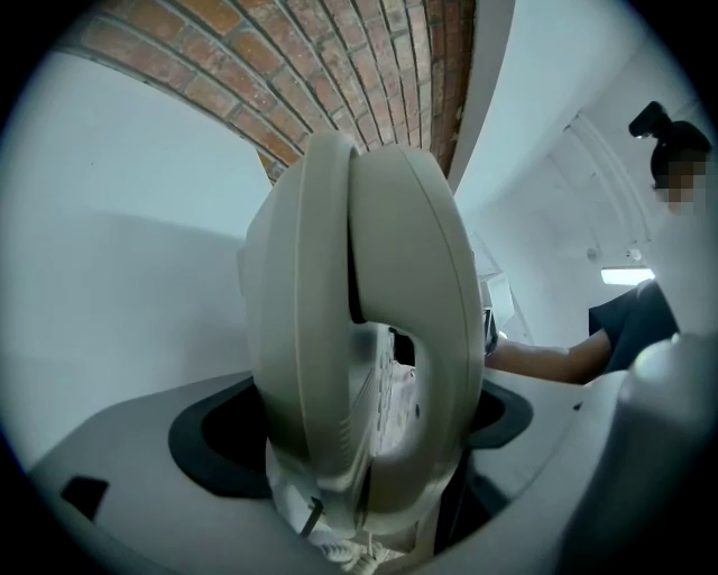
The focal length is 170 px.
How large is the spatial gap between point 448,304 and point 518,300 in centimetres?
318.7

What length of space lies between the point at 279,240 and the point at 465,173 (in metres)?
1.074

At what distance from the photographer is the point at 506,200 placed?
6.657 ft

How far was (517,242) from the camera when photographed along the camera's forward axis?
6.716 ft

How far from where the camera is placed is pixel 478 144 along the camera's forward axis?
1.671ft

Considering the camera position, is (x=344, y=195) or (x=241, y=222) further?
(x=241, y=222)

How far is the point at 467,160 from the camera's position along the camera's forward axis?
0.628m

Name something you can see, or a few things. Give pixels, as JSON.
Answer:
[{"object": "handset", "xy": [359, 336]}]

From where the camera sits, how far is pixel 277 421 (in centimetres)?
6.0

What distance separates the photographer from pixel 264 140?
0.302m

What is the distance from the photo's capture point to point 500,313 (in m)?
0.170

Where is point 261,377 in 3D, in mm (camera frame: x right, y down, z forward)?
(-43, 40, 62)

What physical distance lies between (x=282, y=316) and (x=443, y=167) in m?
1.180

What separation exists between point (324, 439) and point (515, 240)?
3231 millimetres

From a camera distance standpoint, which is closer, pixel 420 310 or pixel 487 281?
pixel 420 310

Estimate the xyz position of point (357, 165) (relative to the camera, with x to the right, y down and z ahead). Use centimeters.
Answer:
(-0.2, -4.9, 6.0)

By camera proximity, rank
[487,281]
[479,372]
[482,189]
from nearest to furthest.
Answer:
[479,372] → [487,281] → [482,189]

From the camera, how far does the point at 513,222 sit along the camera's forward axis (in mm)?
2045
